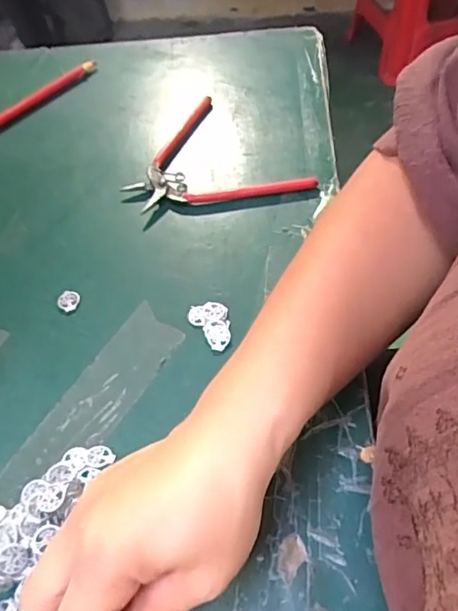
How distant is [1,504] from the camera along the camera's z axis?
299 mm

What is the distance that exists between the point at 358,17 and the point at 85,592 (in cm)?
193.4

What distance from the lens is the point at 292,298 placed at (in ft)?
0.858

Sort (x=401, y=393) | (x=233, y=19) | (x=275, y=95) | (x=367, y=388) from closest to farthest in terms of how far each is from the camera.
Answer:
1. (x=401, y=393)
2. (x=367, y=388)
3. (x=275, y=95)
4. (x=233, y=19)

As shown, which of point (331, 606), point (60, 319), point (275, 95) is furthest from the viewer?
point (275, 95)

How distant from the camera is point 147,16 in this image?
1855mm

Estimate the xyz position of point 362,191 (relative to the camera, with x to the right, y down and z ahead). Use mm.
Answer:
(73, -62, 284)

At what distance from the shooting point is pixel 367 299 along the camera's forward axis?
25.3cm

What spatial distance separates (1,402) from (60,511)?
3.58 inches

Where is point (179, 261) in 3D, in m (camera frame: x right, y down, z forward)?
(-0.035, -0.032, 0.381)

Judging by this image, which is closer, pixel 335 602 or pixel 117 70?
pixel 335 602

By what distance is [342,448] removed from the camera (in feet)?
0.958

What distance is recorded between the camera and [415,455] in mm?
197

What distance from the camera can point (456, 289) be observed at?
20.3cm

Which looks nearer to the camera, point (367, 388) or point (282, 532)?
point (282, 532)

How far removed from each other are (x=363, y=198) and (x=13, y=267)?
26.1cm

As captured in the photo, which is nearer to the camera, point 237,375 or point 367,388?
point 237,375

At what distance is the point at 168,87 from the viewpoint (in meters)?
0.517

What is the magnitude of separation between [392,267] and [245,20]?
2.100 m

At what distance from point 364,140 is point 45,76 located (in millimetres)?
1399

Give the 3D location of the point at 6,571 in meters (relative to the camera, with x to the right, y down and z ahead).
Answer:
(-0.111, 0.133, 0.265)

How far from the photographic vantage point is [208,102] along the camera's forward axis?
47.5cm

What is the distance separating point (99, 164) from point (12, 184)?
0.074 metres
